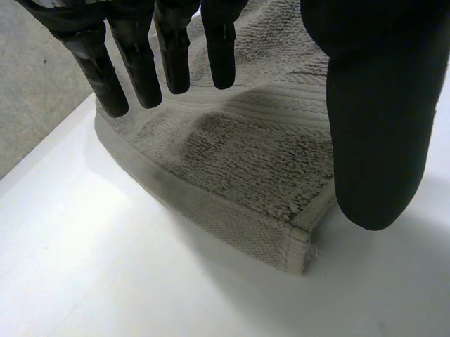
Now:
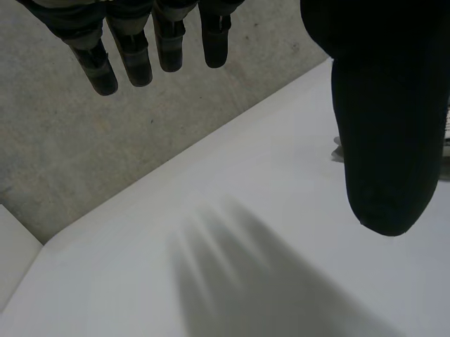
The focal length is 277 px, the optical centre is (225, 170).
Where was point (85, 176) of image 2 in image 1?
out of view
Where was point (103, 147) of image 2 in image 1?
out of view
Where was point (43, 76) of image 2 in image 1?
out of view
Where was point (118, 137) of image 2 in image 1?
[8, 87]
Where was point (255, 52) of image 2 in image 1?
out of view
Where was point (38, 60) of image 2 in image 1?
out of view
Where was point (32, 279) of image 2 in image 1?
out of view
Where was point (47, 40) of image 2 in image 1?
out of view
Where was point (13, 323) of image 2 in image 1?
out of view
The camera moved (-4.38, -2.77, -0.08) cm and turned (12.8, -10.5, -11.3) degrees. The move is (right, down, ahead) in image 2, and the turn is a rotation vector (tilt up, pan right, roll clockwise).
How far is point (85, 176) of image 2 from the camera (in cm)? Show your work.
Same point in image 1: out of view, so can't triangulate
Depth by eye ≈ 62.5 cm
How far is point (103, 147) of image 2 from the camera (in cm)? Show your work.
Same point in image 1: out of view, so can't triangulate
Depth by eye ≈ 62.6 cm
